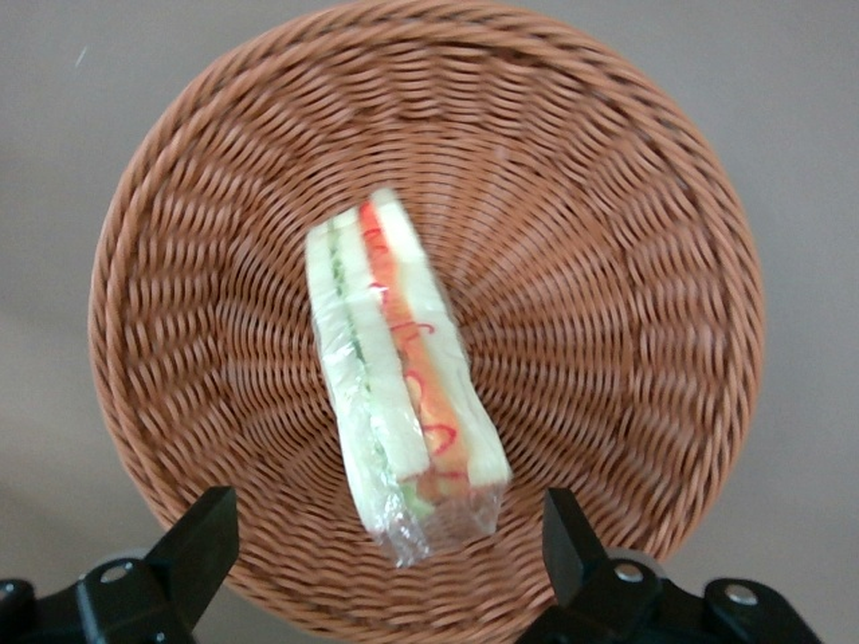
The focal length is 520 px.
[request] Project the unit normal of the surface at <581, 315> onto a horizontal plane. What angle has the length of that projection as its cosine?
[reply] ~88 degrees
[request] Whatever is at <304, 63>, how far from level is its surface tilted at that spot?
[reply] ~68 degrees
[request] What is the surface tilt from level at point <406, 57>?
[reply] ~55 degrees
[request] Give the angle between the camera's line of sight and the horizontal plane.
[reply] ~79 degrees
